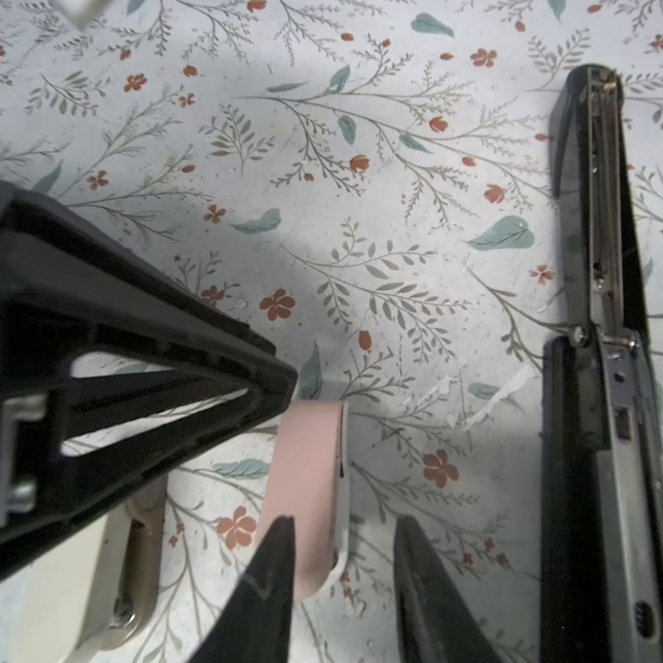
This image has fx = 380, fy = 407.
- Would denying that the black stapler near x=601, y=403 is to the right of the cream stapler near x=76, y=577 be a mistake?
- Yes
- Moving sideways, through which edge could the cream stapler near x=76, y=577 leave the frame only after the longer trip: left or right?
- Right
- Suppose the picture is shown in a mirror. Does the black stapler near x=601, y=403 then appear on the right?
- No
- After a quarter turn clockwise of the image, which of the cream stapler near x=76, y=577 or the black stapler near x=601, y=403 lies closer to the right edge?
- The black stapler
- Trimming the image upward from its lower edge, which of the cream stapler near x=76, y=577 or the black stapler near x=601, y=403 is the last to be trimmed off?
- The black stapler
